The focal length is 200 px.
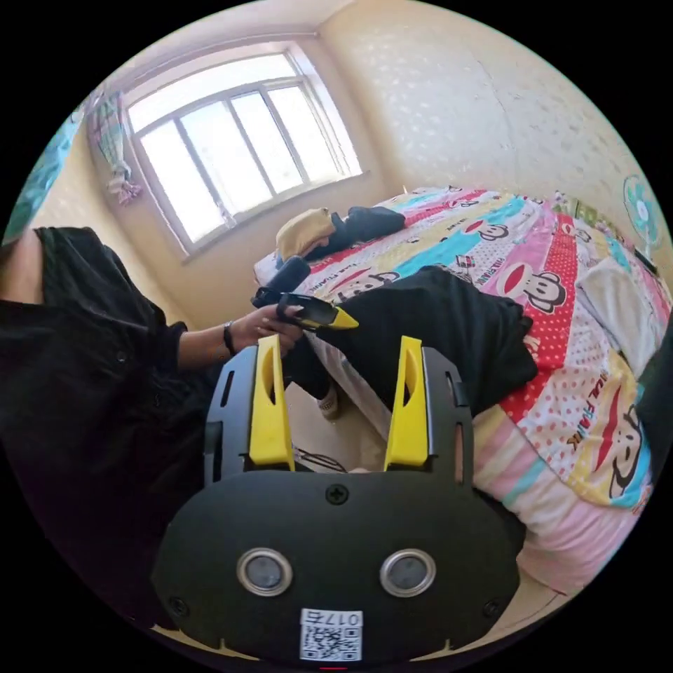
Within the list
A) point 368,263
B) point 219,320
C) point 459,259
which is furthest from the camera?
point 219,320

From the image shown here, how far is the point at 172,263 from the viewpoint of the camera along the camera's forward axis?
112.2 centimetres

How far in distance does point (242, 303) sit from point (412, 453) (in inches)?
68.11

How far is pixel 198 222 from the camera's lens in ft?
3.833

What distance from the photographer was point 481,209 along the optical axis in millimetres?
677

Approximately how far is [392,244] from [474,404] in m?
0.622

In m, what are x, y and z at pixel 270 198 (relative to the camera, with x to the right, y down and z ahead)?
(-0.580, -1.249, 1.379)

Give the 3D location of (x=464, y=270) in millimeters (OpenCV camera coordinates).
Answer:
(328, -189, 427)

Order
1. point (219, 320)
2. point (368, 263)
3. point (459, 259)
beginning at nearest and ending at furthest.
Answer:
point (459, 259) < point (368, 263) < point (219, 320)

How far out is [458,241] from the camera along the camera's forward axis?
530 mm

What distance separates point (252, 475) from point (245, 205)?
1.898 m

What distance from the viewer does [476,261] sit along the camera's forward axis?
44.1 cm

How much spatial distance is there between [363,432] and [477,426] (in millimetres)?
768

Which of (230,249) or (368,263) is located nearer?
(368,263)

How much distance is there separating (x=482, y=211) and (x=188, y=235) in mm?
1952

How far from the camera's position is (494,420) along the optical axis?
18.7 cm

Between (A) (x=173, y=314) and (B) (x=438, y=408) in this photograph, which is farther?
(A) (x=173, y=314)

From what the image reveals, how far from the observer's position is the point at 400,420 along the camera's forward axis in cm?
6.9

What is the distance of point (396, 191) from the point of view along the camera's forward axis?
164.9 cm

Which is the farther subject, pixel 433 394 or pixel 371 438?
pixel 371 438

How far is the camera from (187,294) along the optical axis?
1.278 meters

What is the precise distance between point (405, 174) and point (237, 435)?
7.454 ft

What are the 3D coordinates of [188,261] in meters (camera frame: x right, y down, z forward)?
(-1.142, -0.633, 1.185)
